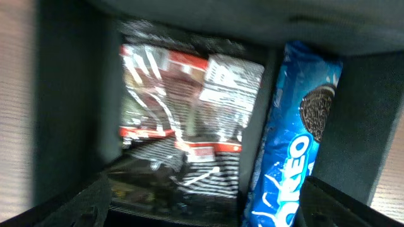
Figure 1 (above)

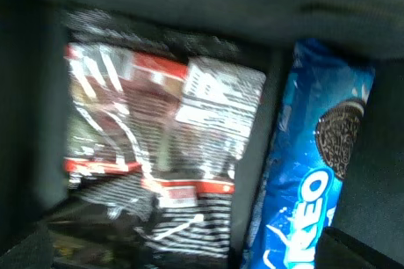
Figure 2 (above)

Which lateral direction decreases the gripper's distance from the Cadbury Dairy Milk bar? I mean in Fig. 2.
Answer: right
